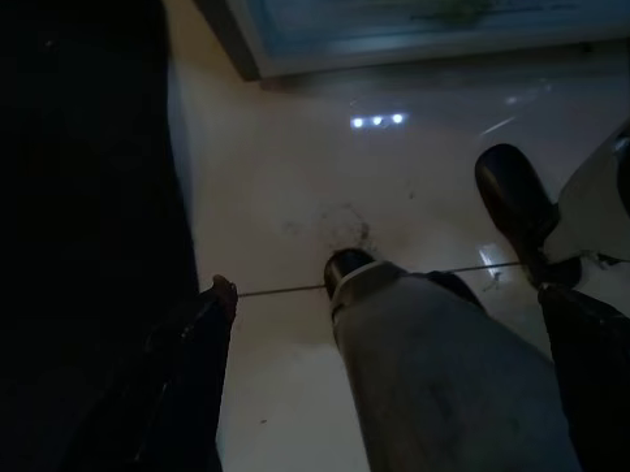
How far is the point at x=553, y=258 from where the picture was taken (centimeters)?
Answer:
56.5 cm
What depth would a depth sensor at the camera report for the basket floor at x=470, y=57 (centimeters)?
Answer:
not visible
